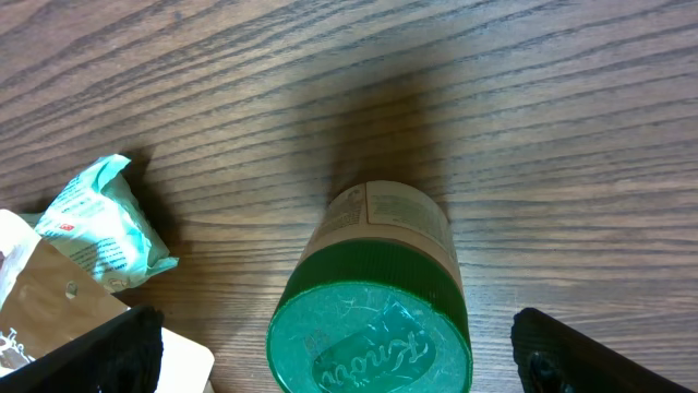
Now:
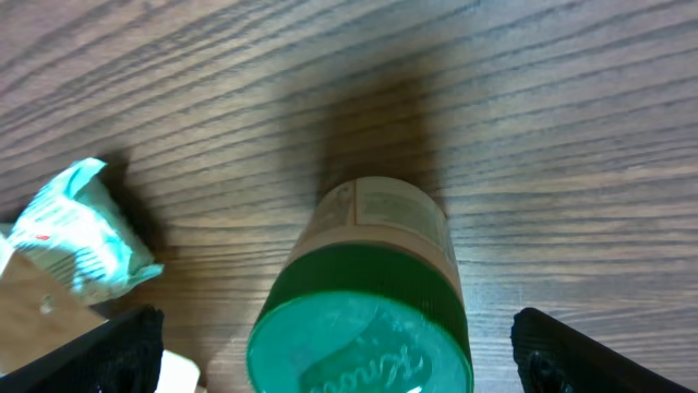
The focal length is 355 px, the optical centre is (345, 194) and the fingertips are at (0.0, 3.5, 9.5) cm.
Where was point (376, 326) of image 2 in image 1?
[386, 314]
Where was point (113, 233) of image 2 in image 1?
[135, 225]
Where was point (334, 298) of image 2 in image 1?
[349, 288]
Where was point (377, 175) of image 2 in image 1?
[386, 179]
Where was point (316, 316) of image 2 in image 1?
[333, 303]
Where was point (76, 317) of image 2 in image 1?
[99, 302]
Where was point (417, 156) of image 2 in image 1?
[423, 163]
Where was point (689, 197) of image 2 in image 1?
[674, 209]
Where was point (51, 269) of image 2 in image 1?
[73, 257]
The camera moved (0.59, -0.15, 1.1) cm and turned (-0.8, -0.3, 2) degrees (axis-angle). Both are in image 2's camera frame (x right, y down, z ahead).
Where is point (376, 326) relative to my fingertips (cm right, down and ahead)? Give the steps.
Match in image 1: (386, 314)
Lens distortion: small
With the camera's turn undone = (386, 314) rotated by (0.8, 0.3, -2) degrees = (392, 307)
Shift in y = 307 - 326 = -19 px
Pixels from centre = 307 - 194 = 113 px
Depth = (focal length · move down - pixels from centre · move ahead) / shift = (355 · (-0.15) - 113 · 1.1) / (-19) = (-53.25 - 124.3) / (-19) = -177.55 / (-19) = 9.3 cm
Right of the camera = (x - centre x) · depth / focal length = (376 - 345) · 9.3 / 355 = 0.8 cm
Down from the camera = (y - centre y) · depth / focal length = (326 - 194) · 9.3 / 355 = 3.5 cm
Offset = (right, down, depth) - fingertips = (0.8, 3.5, 9.3) - (0.0, 3.5, 9.5) = (0.8, 0.0, -0.2) cm
Is that point where the fingertips would close? yes
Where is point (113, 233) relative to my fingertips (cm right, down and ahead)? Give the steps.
Match in image 1: (135, 225)
Lens distortion: small
With the camera's turn undone = (135, 225) rotated by (0.8, 0.3, -2) degrees = (139, 227)
Shift in x = 139 - 113 = 26 px
Pixels from centre = 139 - 345 = -206 px
Depth = (focal length · move right - pixels from centre · move ahead) / shift = (355 · 0.59 - (-206) · 1.1) / 26 = (209.45 - (-226.6)) / 26 = 436.05 / 26 = 16.8 cm
Right of the camera = (x - centre x) · depth / focal length = (113 - 345) · 16.8 / 355 = -11.0 cm
Down from the camera = (y - centre y) · depth / focal length = (233 - 194) · 16.8 / 355 = 1.8 cm
Offset = (right, down, depth) - fingertips = (-11.0, 1.8, 16.8) - (0.0, 3.5, 9.5) = (-11.0, -1.7, 7.3) cm
Is that point where the fingertips would close? no
